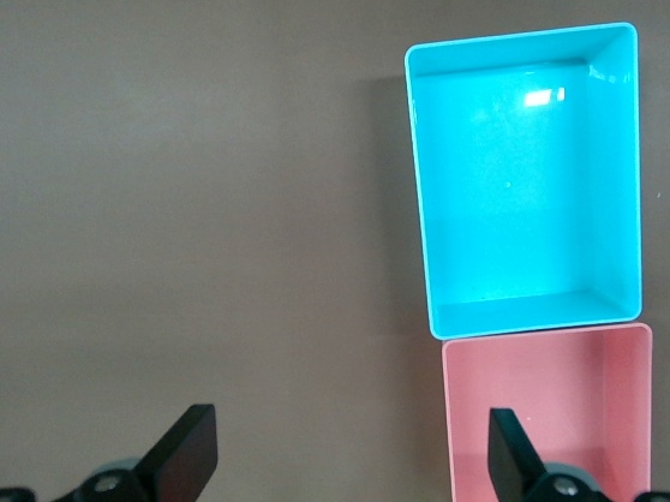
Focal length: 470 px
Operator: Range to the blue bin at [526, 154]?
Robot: I'd say 590 millimetres.
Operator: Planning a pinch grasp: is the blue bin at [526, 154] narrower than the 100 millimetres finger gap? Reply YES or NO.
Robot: NO
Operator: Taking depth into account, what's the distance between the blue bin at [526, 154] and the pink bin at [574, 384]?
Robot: About 322 millimetres, straight-line.
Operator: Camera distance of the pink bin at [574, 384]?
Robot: Roughly 638 millimetres.
